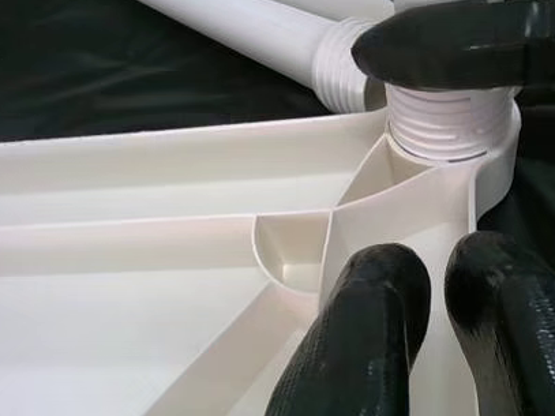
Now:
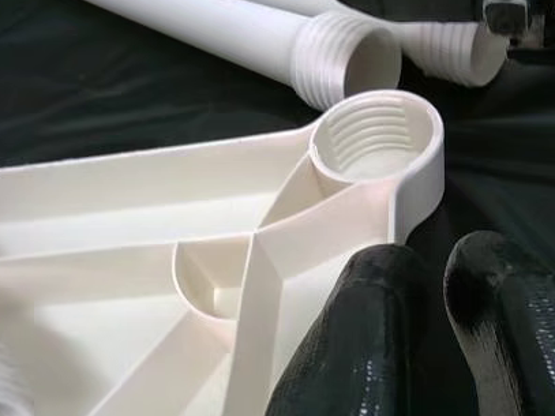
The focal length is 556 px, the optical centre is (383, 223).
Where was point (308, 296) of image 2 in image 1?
hidden
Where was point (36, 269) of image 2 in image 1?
[112, 242]
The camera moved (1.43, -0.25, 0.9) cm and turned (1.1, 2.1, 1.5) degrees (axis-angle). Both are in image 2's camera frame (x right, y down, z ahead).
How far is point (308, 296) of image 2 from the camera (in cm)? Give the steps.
Same point in image 1: hidden, so can't triangulate
Estimated depth ~ 18.6 cm
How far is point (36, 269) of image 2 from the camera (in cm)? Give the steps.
Same point in image 1: (112, 242)
Lens distortion: small
Without the rotation = (112, 242) rotated by (-1.1, -2.1, -1.5) degrees = (87, 261)
Parallax in x = 87 - 36 = 51 px
Pixels from centre = 87 - 383 = -296 px
Depth = (focal length * move right - pixels from centre * move ahead) / parallax = (556 * 1.43 - (-296) * 0.9) / 51 = (795.08 - (-266.4)) / 51 = 1061.48 / 51 = 20.8 cm
